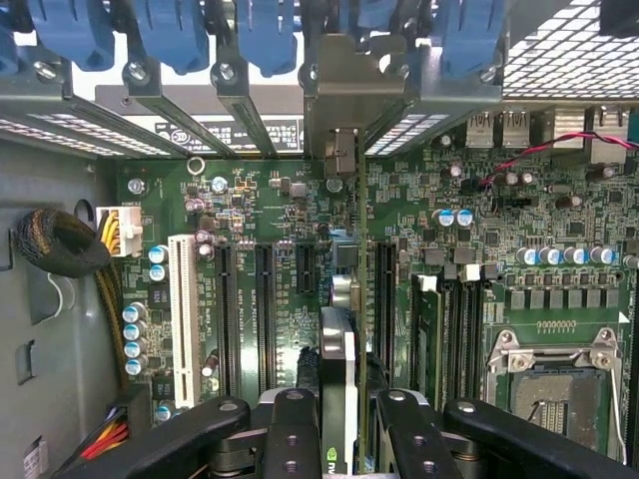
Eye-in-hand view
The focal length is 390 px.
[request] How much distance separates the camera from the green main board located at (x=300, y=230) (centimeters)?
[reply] about 20.3 centimeters
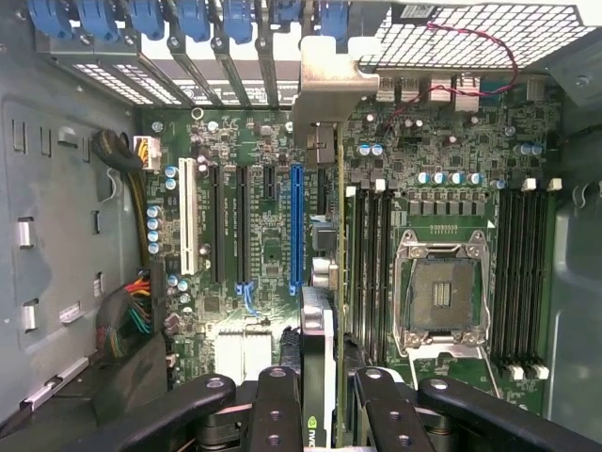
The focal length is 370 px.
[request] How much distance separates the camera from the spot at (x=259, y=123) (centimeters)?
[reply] about 27.9 centimeters
